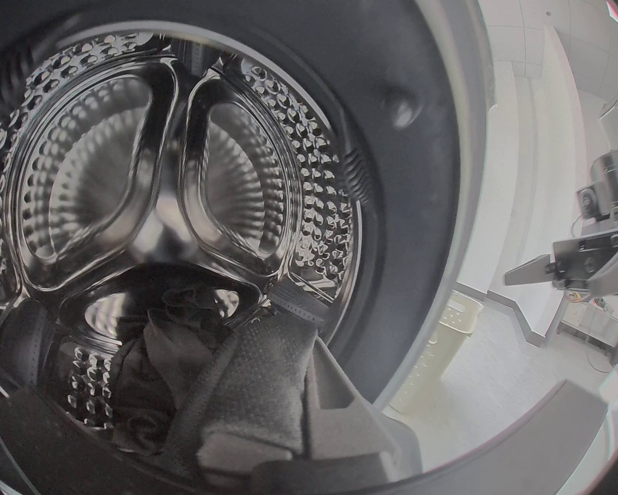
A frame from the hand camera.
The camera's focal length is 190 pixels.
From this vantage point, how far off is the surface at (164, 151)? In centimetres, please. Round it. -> 19 cm
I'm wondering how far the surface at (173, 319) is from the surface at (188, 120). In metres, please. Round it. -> 0.27 m
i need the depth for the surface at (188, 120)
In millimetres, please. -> 206 mm
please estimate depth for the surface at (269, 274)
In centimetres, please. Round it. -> 39 cm
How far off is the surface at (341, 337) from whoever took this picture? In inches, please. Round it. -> 7 in
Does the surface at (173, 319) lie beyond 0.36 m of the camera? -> no
